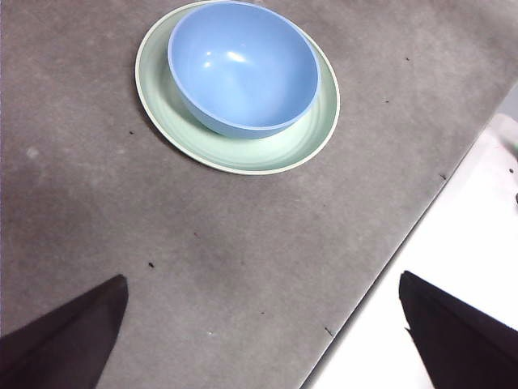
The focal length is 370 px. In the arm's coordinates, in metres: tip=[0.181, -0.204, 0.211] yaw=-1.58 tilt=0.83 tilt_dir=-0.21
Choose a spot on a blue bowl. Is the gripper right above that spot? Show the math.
Blue bowl: at (244, 65)
Going straight down, the gripper lands at: (216, 336)
Gap right in the picture ≈ 0.013 m
Gap up in the picture ≈ 0.263 m
Picture right, in the arm's axes = (cos(yaw), sin(yaw)) = (cos(-1.58), sin(-1.58)) = (-0.009, -1.000)
Picture up, in the arm's axes = (-sin(yaw), cos(yaw)) = (1.000, -0.009)
Move = gap right * picture right + gap up * picture up = 0.013 * (-0.009, -1.000) + 0.263 * (1.000, -0.009) = (0.263, -0.015) m
Target = tip + move = (0.181, -0.204) + (0.263, -0.015) = (0.444, -0.219) m
Length of the move = sqrt(0.263^2 + (-0.015)^2) = 0.263 m
Lined up (within 0.02 m)? 0.263 >= 0.02, so no
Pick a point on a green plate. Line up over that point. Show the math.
Green plate: at (278, 153)
Going straight down, the gripper lands at: (216, 336)
Gap right in the picture ≈ 0.049 m
Gap up in the picture ≈ 0.166 m
Picture right, in the arm's axes = (cos(yaw), sin(yaw)) = (cos(-1.58), sin(-1.58)) = (-0.009, -1.000)
Picture up, in the arm's axes = (-sin(yaw), cos(yaw)) = (1.000, -0.009)
Move = gap right * picture right + gap up * picture up = 0.049 * (-0.009, -1.000) + 0.166 * (1.000, -0.009) = (0.166, -0.050) m
Target = tip + move = (0.181, -0.204) + (0.166, -0.050) = (0.347, -0.254) m
Length of the move = sqrt(0.166^2 + (-0.050)^2) = 0.173 m
Lined up to begin with (within 0.02 m)? 0.173 >= 0.02, so no
